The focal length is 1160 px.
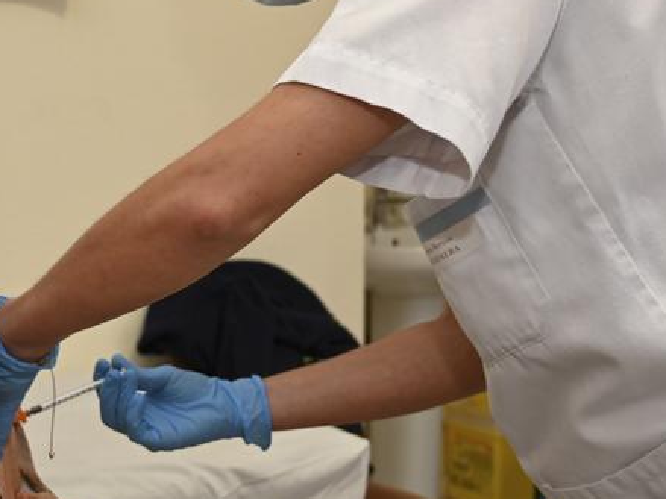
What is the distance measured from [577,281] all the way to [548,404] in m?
0.14

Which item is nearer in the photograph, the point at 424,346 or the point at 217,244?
the point at 217,244

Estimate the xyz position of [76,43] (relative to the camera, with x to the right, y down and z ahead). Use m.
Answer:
(-0.49, -0.40, 2.19)

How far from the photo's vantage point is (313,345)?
2.33 meters

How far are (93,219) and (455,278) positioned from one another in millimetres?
1315

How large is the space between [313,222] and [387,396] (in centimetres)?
129

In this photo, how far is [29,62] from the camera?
2.12 meters

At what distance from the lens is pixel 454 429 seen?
12.2ft

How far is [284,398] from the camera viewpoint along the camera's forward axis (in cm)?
134

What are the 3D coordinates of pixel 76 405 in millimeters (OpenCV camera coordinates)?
(-474, 289, 2116)

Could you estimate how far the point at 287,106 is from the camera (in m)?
0.91

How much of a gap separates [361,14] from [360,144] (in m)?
0.10

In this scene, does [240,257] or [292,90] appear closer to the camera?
[292,90]

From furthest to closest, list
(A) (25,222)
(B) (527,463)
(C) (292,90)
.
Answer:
(A) (25,222), (B) (527,463), (C) (292,90)

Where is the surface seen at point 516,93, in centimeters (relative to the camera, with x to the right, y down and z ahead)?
(15, -13, 95)

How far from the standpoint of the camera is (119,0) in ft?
7.35

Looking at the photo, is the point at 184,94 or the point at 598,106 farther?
the point at 184,94

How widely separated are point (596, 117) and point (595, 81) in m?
0.03

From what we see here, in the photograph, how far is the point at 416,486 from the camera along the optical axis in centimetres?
340

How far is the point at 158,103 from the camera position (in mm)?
2330

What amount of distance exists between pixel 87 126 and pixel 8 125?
0.17 meters

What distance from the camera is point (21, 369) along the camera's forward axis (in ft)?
3.80

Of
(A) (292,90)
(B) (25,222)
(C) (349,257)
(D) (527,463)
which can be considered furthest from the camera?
(C) (349,257)
